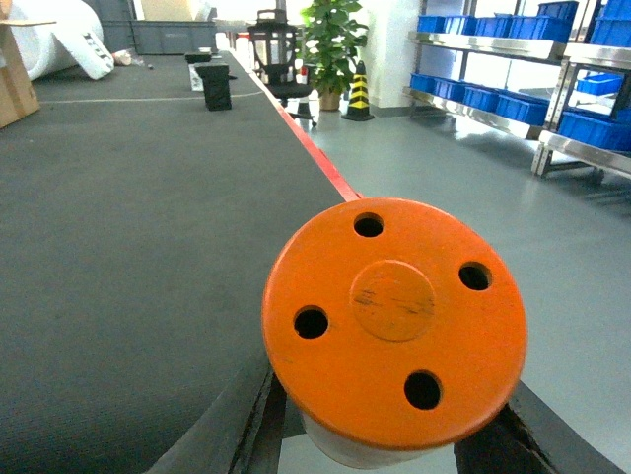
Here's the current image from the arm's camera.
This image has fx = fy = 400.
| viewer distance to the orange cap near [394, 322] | 6.5 centimeters. |
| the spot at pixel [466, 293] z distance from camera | 6.6 centimeters. |
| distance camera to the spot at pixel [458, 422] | 6.5 centimeters. |
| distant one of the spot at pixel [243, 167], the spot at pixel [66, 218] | The spot at pixel [243, 167]. |
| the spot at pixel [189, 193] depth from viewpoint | 72.2 centimeters. |
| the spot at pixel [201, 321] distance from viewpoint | 42.1 centimeters. |
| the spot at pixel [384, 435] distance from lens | 6.4 centimeters. |
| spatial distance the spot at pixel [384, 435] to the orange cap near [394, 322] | 1.8 centimeters. |
